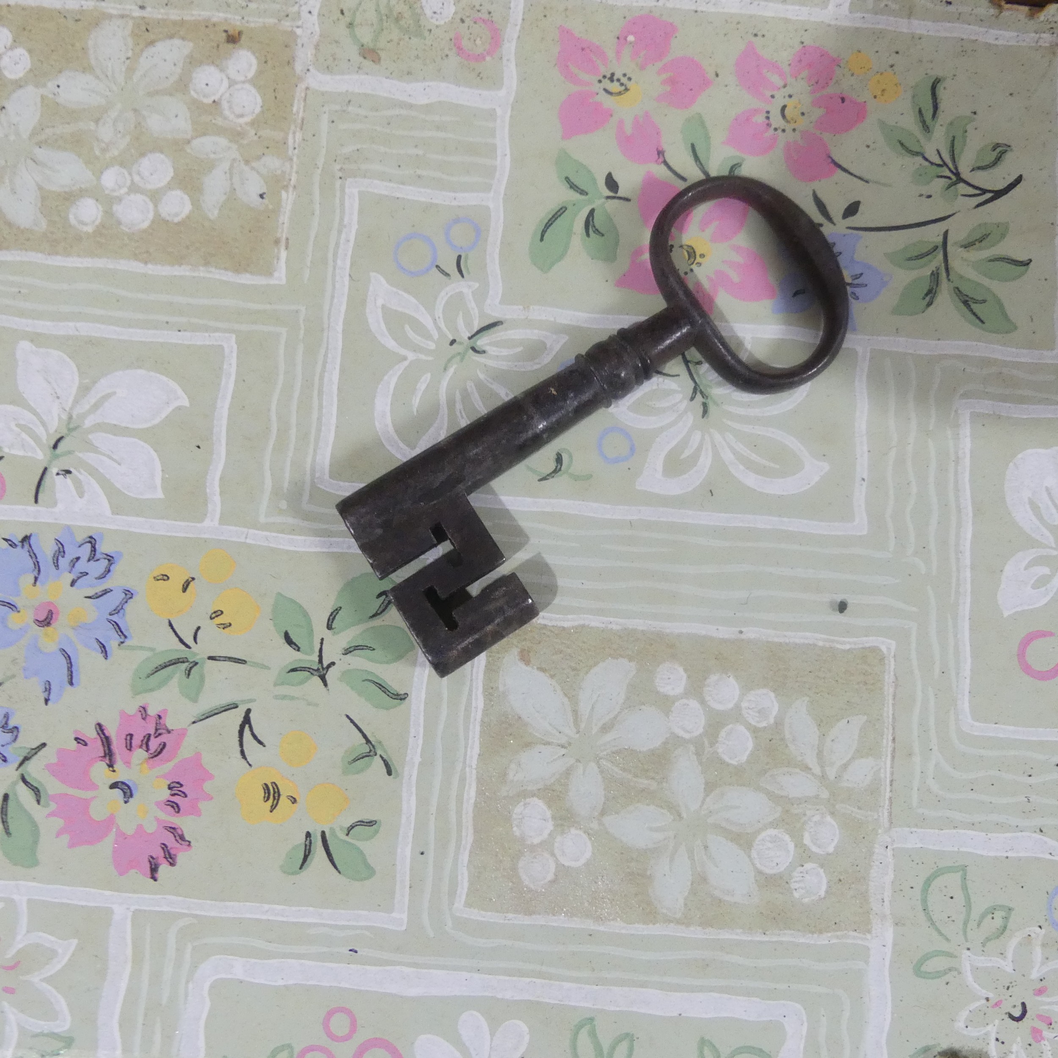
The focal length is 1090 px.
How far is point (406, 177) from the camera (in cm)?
21.8
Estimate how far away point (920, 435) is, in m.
0.217
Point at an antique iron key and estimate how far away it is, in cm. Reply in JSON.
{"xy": [549, 414], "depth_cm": 19.9}
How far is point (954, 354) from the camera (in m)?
0.218
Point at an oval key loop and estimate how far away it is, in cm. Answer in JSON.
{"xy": [801, 255], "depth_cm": 21.0}
